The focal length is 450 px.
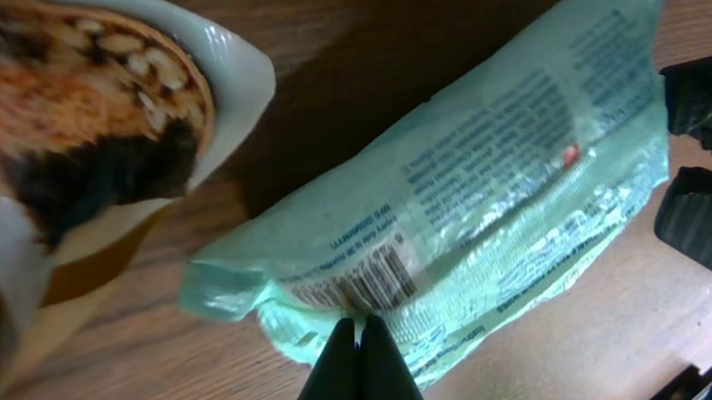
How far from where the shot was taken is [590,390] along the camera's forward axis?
0.30 meters

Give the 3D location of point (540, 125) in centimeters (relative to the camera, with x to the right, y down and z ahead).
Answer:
(4.0, -1.6, 9.7)

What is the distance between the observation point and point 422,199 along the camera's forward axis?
0.297 feet

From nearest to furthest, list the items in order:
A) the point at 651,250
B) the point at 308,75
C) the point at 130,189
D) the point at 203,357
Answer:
the point at 130,189, the point at 308,75, the point at 203,357, the point at 651,250

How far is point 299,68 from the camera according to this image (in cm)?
9.4

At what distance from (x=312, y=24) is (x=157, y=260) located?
6.0 cm

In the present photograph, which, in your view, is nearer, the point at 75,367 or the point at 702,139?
the point at 75,367

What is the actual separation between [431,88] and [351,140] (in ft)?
0.08

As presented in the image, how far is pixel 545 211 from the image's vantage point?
102mm

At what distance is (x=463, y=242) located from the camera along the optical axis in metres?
0.10

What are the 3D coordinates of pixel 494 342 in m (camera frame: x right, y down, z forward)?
(0.060, 0.061, 0.196)

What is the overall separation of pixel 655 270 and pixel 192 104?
0.28 metres

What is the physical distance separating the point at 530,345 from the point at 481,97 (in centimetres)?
16.3

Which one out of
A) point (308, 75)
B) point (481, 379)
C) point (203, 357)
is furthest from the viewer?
point (481, 379)

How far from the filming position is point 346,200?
0.290 feet

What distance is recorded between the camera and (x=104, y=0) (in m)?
0.06

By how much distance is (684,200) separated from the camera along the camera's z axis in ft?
0.30

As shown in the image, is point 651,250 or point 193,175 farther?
point 651,250

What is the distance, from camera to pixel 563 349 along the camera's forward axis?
0.24 metres

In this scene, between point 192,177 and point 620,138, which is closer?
point 192,177

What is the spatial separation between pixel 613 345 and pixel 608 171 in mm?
226

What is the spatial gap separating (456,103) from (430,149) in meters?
0.01

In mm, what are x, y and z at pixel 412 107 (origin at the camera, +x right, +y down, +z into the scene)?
(14, -24, 113)
